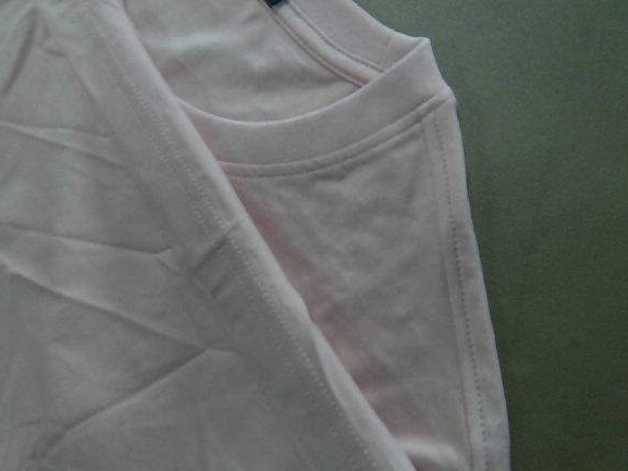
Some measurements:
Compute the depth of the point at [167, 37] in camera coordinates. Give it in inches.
It's 7.9 inches away.

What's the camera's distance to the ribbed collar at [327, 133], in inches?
Somewhere near 7.0 inches.

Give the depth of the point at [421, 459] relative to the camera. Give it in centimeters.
It's about 16.2 centimeters away.

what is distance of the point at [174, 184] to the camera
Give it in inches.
Estimated at 7.5 inches.

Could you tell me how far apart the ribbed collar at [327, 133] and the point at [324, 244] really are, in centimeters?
Straight line: 4.0 centimeters.

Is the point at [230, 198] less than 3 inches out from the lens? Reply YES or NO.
NO

